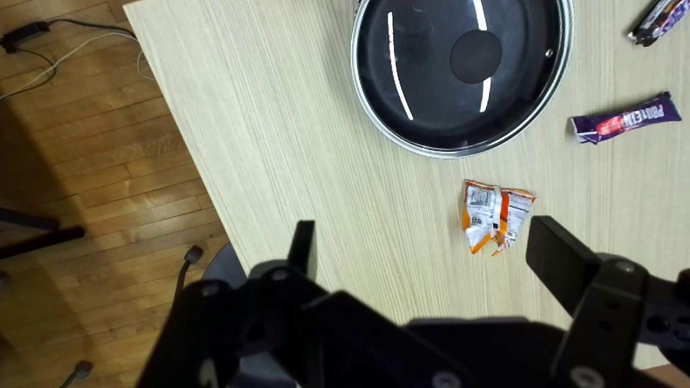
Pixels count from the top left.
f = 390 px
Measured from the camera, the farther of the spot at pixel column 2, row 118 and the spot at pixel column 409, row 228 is the spot at pixel column 2, row 118.
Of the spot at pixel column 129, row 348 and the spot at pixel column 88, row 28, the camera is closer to the spot at pixel column 88, row 28.
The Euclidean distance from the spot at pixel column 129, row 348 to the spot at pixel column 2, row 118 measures 101 centimetres.
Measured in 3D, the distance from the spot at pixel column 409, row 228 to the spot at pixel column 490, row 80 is 26 centimetres.
